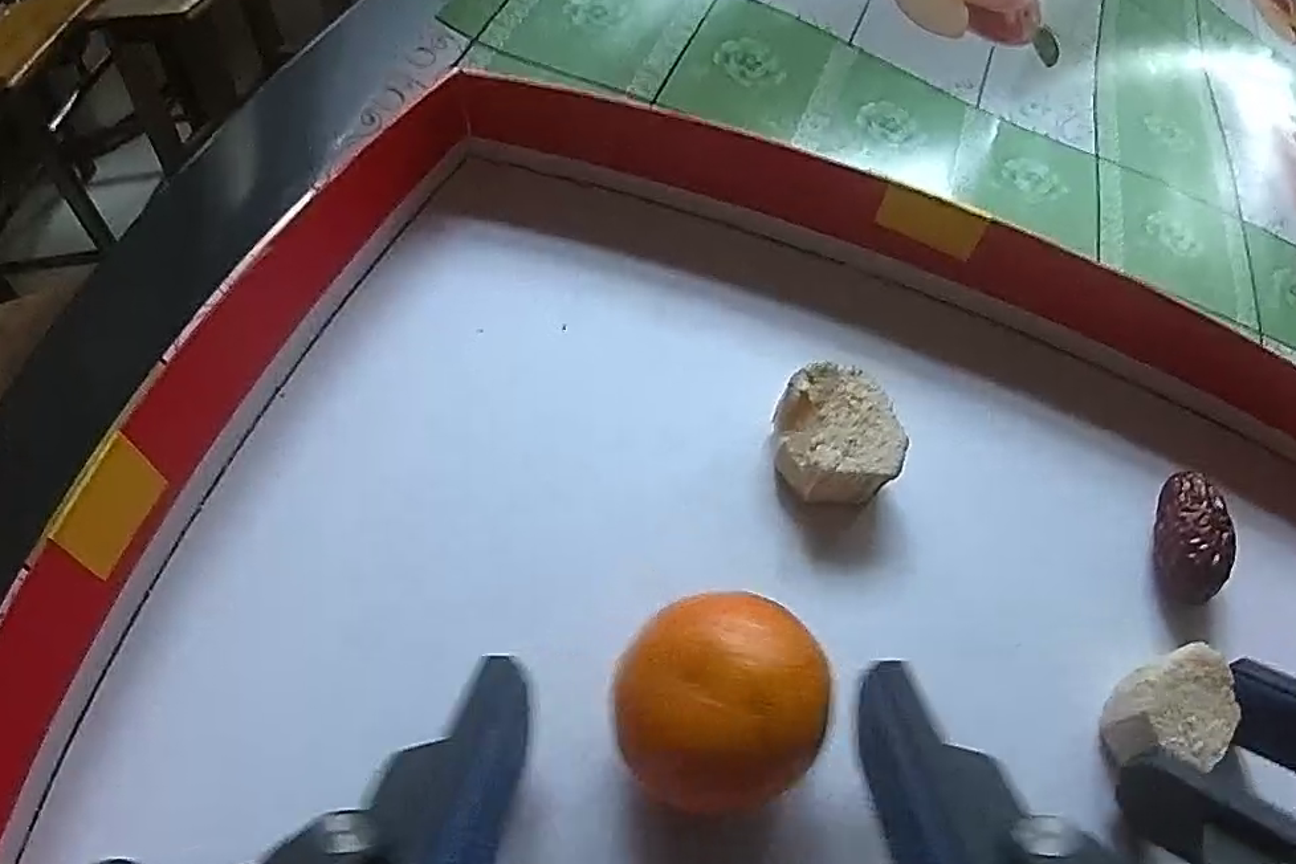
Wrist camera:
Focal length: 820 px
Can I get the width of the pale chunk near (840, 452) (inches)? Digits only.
1.0
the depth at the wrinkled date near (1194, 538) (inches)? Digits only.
5.9
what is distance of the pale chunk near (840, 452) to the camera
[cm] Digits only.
15.2
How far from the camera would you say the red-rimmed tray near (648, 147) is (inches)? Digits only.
7.5
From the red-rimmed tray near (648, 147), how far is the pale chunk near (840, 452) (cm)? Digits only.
9.5
